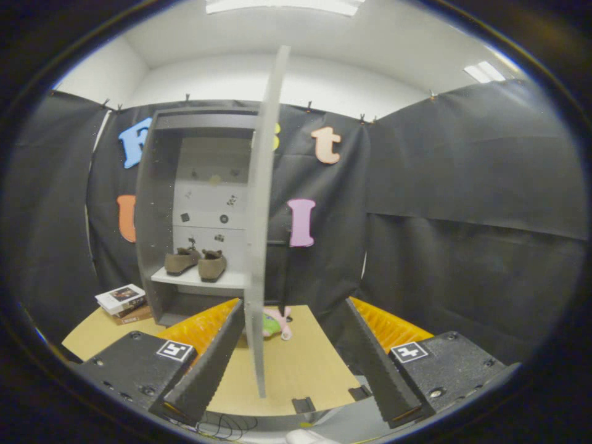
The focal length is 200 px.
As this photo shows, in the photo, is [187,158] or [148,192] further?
[187,158]

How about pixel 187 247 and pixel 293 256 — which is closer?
pixel 187 247

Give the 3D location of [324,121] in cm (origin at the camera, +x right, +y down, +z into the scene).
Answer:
(18.4, -72.8, 109.9)

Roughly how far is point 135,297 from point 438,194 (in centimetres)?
148.4

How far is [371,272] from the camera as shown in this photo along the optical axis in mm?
1085

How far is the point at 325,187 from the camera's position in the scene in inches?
43.48

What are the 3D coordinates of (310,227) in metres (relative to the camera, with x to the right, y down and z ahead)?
(0.082, 0.034, 1.118)

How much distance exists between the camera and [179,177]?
2.402 ft

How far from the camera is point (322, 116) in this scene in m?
1.103

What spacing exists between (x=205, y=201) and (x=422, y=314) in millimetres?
1166

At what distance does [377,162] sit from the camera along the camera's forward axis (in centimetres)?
107.5

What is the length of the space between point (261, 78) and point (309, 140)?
2.214ft

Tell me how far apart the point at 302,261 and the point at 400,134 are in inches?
39.91

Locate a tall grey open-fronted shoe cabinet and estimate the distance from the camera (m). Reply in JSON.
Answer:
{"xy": [158, 203], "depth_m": 0.600}

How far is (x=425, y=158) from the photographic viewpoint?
74.9cm

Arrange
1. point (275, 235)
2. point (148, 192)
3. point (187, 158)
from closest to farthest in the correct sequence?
point (148, 192), point (187, 158), point (275, 235)

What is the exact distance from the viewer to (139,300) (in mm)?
641

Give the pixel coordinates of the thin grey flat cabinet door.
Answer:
(262,216)

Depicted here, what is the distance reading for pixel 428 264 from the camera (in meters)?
0.741
